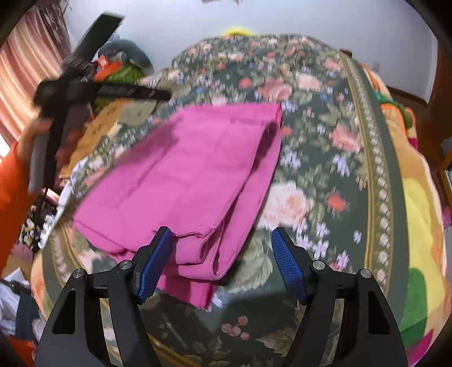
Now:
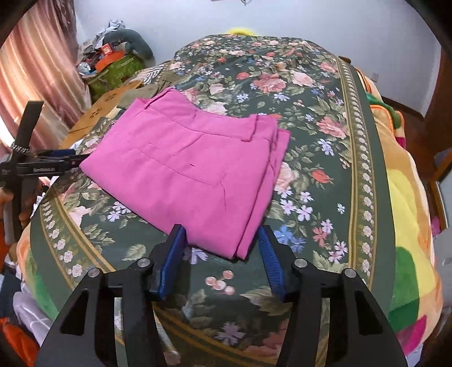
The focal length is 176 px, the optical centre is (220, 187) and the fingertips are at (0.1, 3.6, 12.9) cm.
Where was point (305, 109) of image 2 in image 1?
[316, 121]
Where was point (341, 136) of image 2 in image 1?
[355, 150]
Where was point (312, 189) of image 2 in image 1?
[328, 220]
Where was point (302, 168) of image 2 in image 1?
[318, 194]
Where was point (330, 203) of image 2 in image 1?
[347, 233]
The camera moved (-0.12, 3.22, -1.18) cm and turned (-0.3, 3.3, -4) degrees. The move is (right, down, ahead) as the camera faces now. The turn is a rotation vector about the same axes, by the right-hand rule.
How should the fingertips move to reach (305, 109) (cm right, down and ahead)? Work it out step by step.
In image 1: (316, 121)
Lens distortion: too large to triangulate
Estimated depth ≈ 23.3 cm
Right of the camera ≈ 13.3 cm
Down from the camera ≈ -12.2 cm
From the fingertips = (right, down, depth) − fingertips = (13.3, -12.2, 23.3) − (0.1, 3.6, 12.9) = (13.2, -15.8, 10.4) cm
Would the fingertips close on that exact spot? no
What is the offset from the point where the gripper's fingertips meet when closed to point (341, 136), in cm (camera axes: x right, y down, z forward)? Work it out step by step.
In image 1: (355, 150)
Lens distortion: too large to triangulate
Estimated depth ≈ 19.3 cm
Right of the camera ≈ 16.7 cm
Down from the camera ≈ -7.0 cm
From the fingertips = (right, down, depth) − fingertips = (16.7, -7.0, 19.3) − (0.1, 3.6, 12.9) = (16.6, -10.6, 6.4) cm
Would the fingertips close on that exact spot? no
